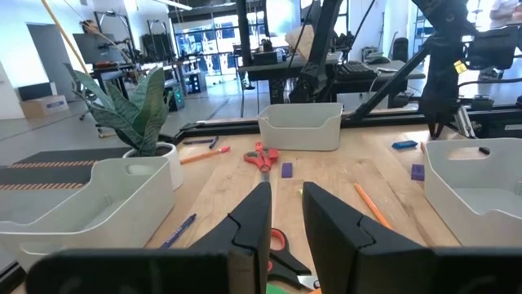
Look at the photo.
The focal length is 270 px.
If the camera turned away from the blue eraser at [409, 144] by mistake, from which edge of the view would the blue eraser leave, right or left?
right
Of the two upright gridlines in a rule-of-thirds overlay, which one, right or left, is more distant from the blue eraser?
left
